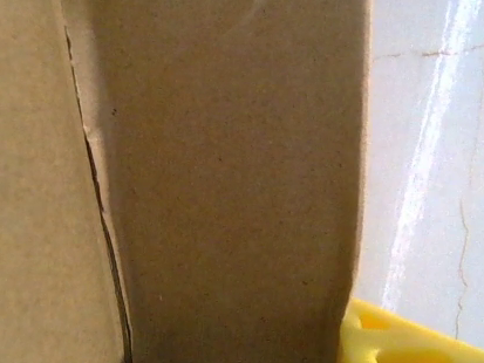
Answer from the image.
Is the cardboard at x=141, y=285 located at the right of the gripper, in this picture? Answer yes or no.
no
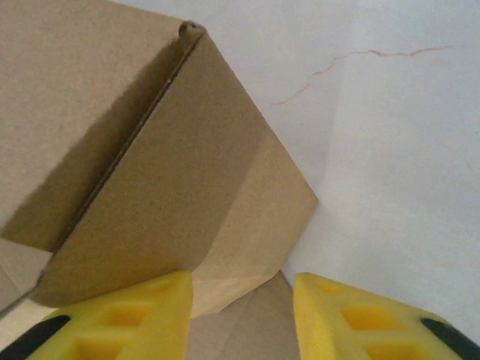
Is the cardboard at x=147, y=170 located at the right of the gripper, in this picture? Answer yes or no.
no
